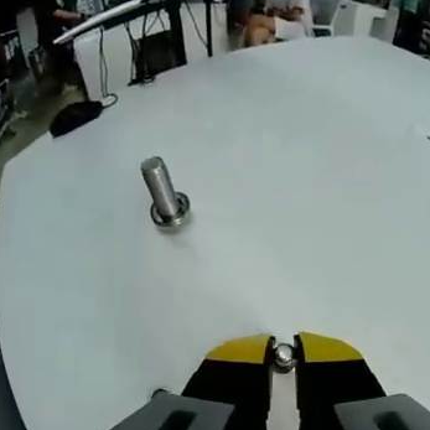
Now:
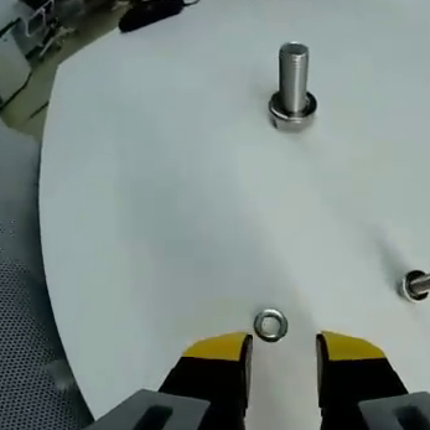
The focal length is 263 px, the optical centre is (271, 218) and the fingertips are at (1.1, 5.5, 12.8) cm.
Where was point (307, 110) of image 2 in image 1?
[182, 211]
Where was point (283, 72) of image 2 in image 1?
[150, 184]
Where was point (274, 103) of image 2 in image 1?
[155, 210]
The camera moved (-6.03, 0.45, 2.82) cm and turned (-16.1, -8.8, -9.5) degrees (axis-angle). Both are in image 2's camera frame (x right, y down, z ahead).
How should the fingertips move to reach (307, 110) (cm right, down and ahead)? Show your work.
Match in image 1: (182, 211)
Lens distortion: too large to triangulate
Depth ≈ 17.6 cm
Right of the camera ≈ 2.6 cm
Down from the camera ≈ -7.7 cm
From the fingertips = (right, down, depth) - fingertips = (2.6, -7.7, 17.6) - (1.1, 5.5, 12.8) = (1.5, -13.2, 4.8) cm
Between the fingers? no
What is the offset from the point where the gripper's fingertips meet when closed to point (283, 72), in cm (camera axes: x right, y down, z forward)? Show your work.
Match in image 1: (150, 184)
Lens distortion: too large to triangulate
Depth ≈ 14.7 cm
Right of the camera ≈ 0.7 cm
Down from the camera ≈ -9.2 cm
From the fingertips = (right, down, depth) - fingertips = (0.7, -9.2, 14.7) - (1.1, 5.5, 12.8) = (-0.4, -14.7, 1.9) cm
Between the fingers? no
